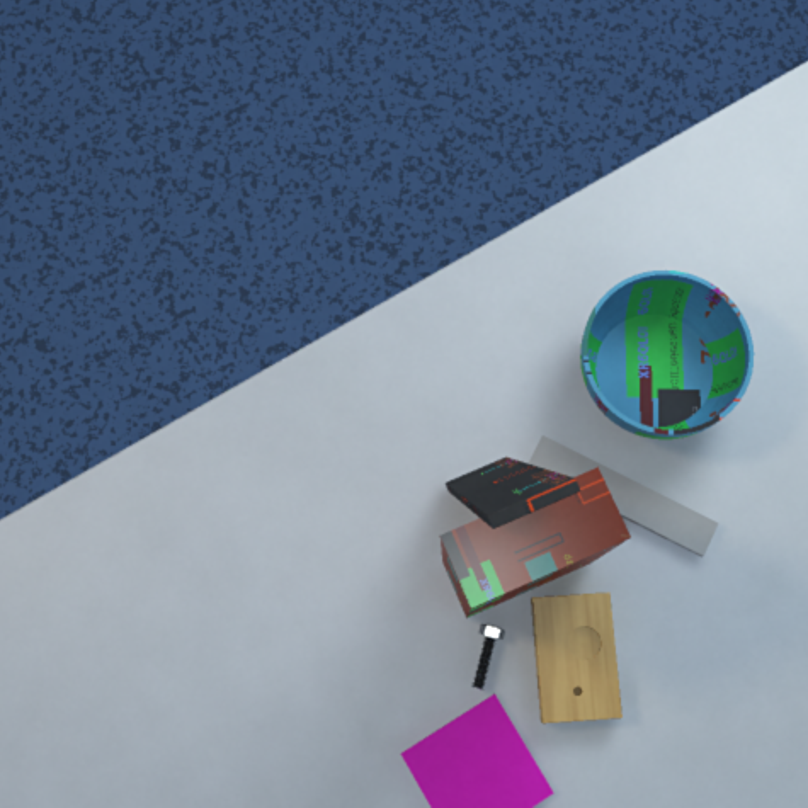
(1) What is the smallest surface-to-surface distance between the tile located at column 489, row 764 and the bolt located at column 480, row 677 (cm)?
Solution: 0.7 centimeters
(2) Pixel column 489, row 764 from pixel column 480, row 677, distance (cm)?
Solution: 5.9 centimeters
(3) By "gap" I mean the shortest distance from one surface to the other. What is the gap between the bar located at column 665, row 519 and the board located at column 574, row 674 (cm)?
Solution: 5.5 centimeters
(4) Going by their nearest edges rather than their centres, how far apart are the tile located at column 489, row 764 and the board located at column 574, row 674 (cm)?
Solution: 1.7 centimeters
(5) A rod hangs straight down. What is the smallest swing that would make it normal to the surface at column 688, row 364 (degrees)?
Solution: 0°
